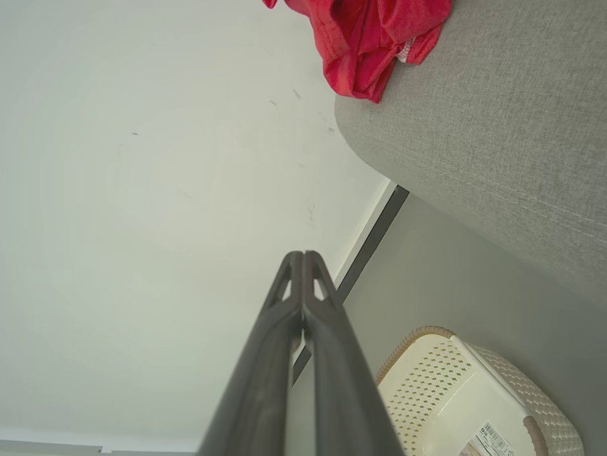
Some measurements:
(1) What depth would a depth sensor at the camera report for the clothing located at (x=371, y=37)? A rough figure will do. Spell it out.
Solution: twenty-seven centimetres
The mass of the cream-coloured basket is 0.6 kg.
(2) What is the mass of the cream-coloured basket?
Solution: The mass of the cream-coloured basket is 0.6 kg.
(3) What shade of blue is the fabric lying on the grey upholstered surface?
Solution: It is red, not blue.
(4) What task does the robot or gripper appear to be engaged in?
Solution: Putting laundry into a basket
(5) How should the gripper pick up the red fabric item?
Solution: Pinch a raised fold and lift gently
